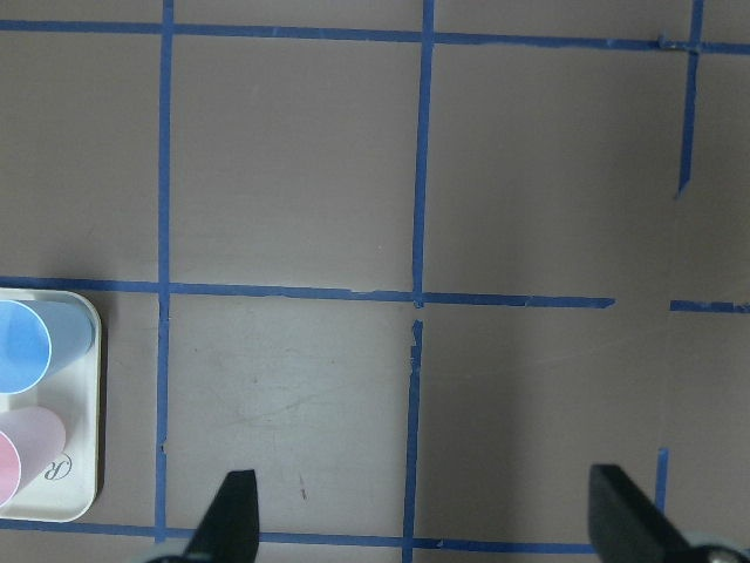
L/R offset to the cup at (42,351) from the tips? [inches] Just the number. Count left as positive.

12.1

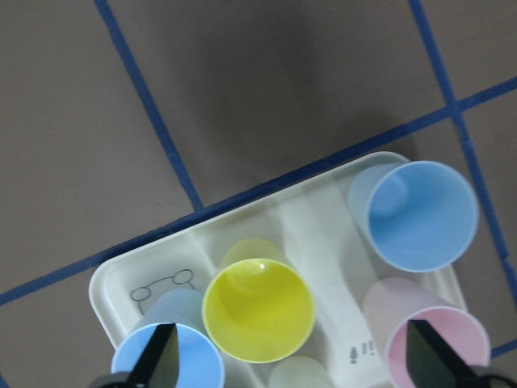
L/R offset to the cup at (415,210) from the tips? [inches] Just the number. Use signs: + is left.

-4.1

